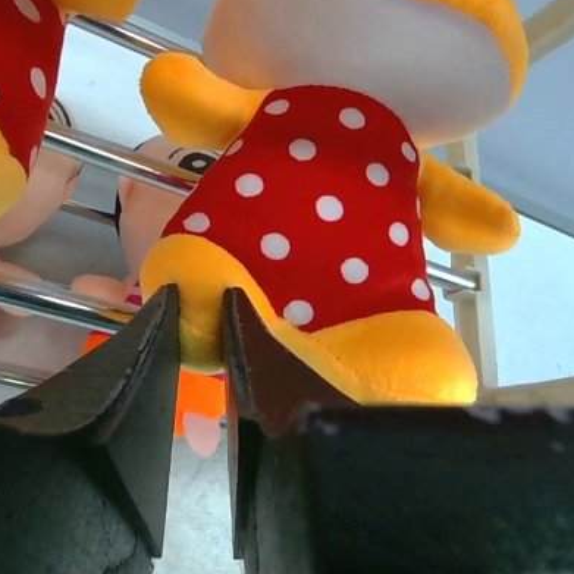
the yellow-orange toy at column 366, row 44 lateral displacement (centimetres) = right: 4.7
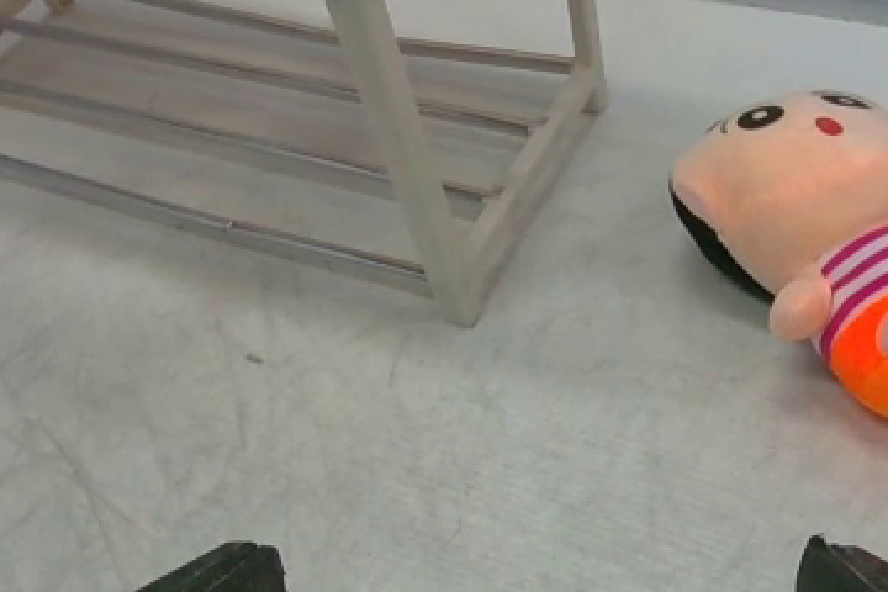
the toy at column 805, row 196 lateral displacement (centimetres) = right: 11.5
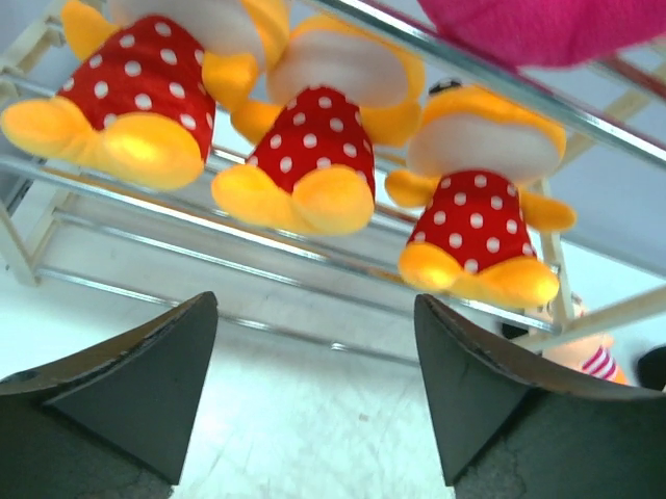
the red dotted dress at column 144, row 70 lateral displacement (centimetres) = left: 9.6
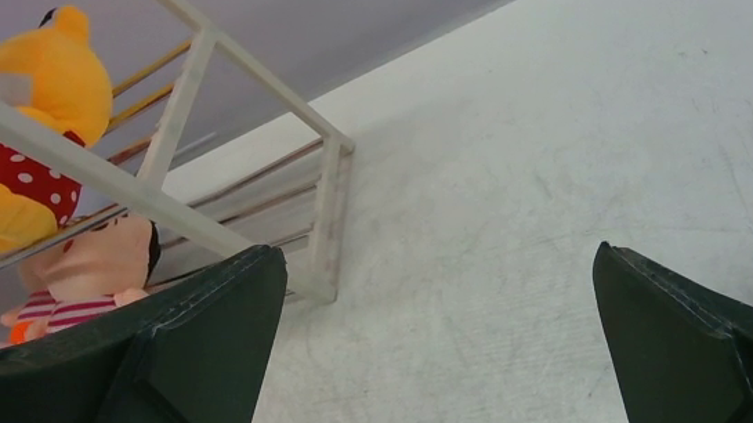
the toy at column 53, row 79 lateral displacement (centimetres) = left: 28.9
